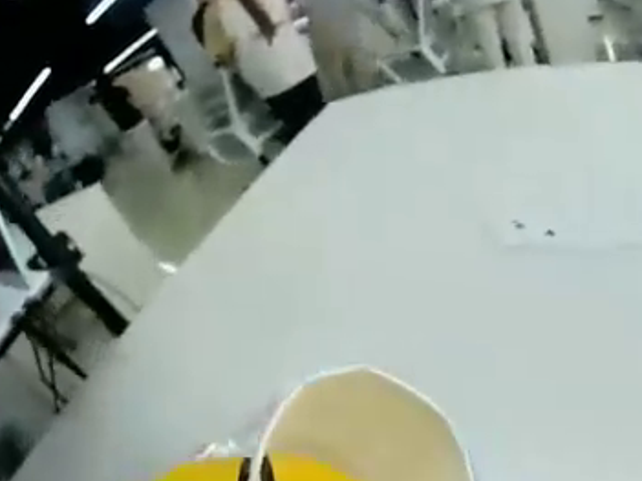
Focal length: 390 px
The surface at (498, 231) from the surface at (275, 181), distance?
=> 0.426 meters
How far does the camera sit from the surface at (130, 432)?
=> 0.323 meters
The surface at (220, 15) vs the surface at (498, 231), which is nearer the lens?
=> the surface at (498, 231)
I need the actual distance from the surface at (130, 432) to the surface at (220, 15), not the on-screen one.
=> 1.853 meters
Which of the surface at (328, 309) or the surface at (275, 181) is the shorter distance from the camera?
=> the surface at (328, 309)
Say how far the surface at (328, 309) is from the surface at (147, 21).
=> 5.046 meters
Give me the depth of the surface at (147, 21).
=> 3.960 meters
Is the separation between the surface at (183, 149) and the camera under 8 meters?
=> yes
